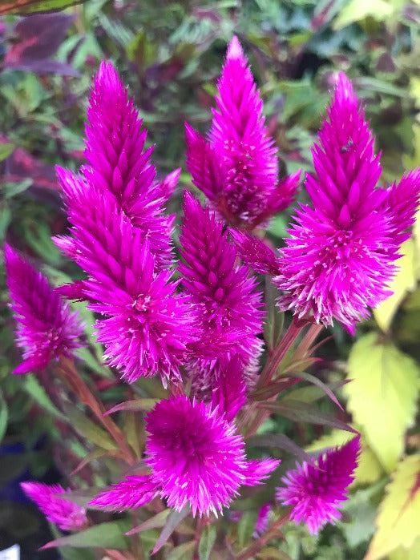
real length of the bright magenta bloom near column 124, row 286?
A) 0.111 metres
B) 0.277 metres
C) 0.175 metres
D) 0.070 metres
D) 0.070 metres
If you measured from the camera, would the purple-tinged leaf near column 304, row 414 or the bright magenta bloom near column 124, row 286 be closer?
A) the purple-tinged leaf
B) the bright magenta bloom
B) the bright magenta bloom
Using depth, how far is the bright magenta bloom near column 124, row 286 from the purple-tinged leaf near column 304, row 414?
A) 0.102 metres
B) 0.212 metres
A) 0.102 metres
